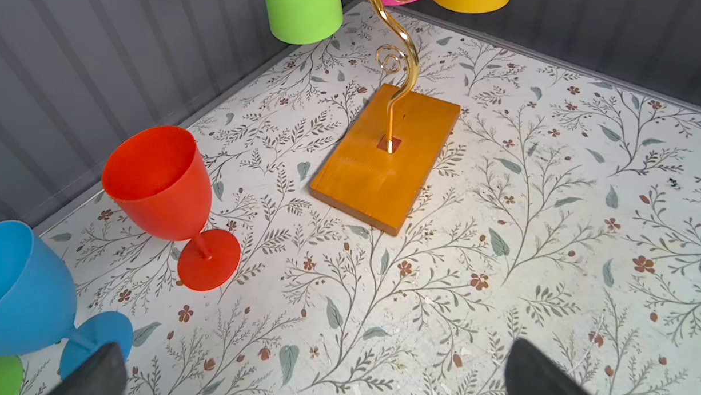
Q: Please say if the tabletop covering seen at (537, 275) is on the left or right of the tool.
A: Relative to the end effector, the tabletop covering seen at (537, 275) falls on the right.
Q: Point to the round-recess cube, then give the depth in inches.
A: I can't tell, because I don't see any round-recess cube.
